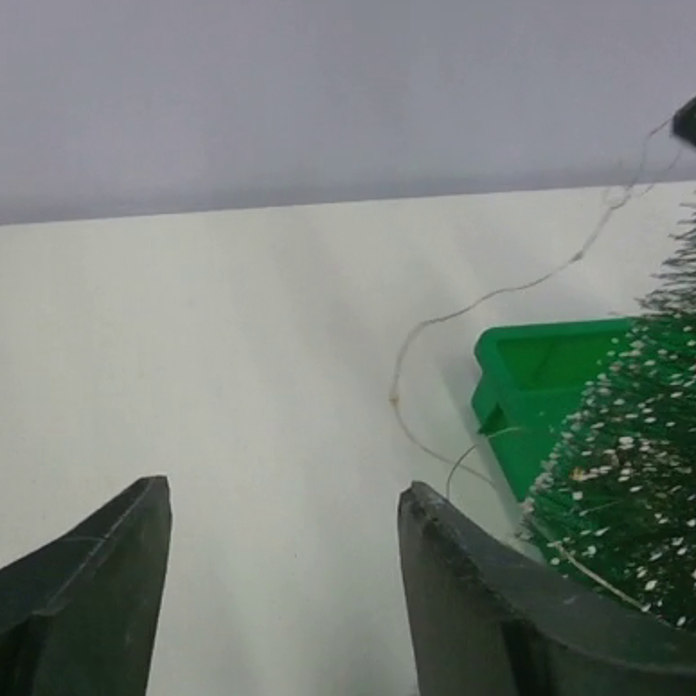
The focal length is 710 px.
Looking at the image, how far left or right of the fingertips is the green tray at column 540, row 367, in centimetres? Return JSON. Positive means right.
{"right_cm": 18.4}

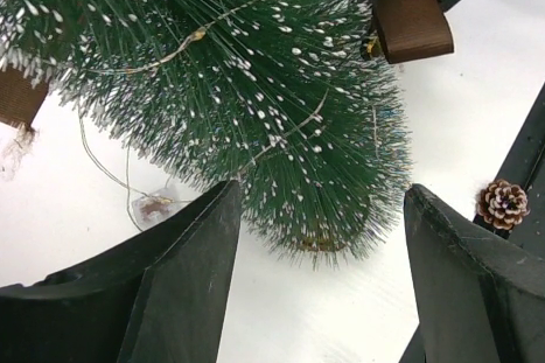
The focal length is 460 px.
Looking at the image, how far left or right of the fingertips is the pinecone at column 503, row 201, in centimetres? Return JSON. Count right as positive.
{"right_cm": 15.5}

